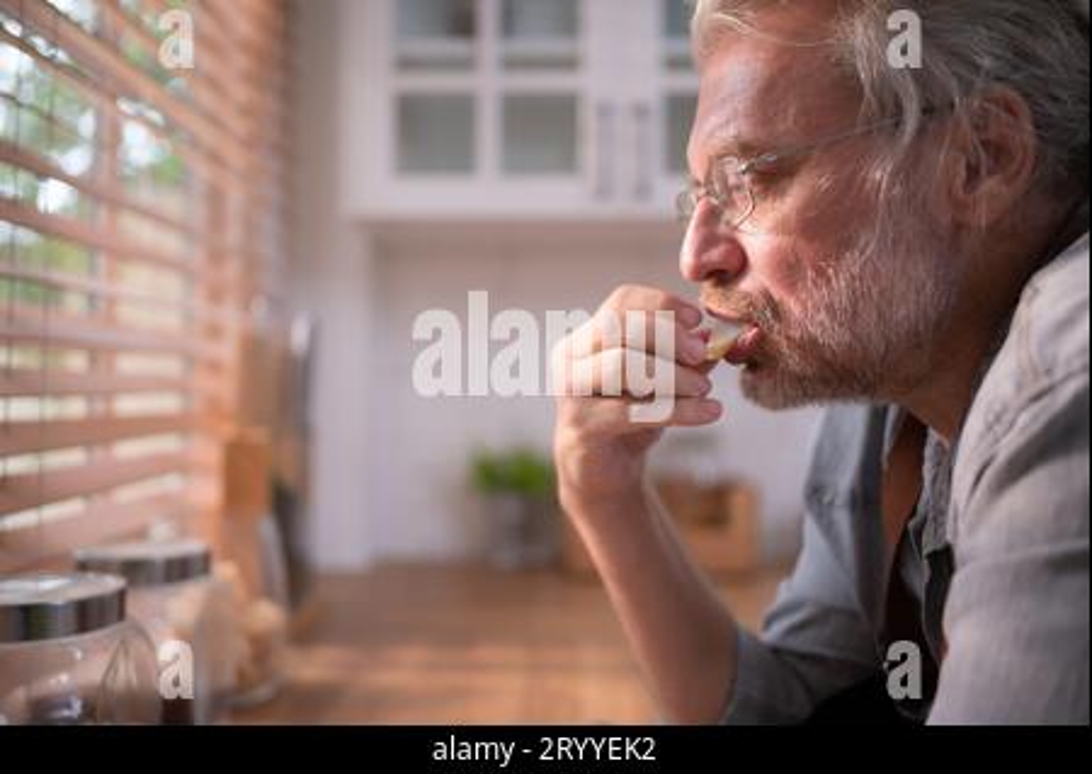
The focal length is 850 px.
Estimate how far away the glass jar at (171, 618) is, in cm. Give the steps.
Edge pixels: (118, 543), (218, 719)
Physical span ≈ 16.0 cm
Apparent span = √((218 - 118)² + (719 - 543)²) = 202 px
Distance = focal length × physical span / apparent span = 850 × 16.0 / 202 = 67.3 cm
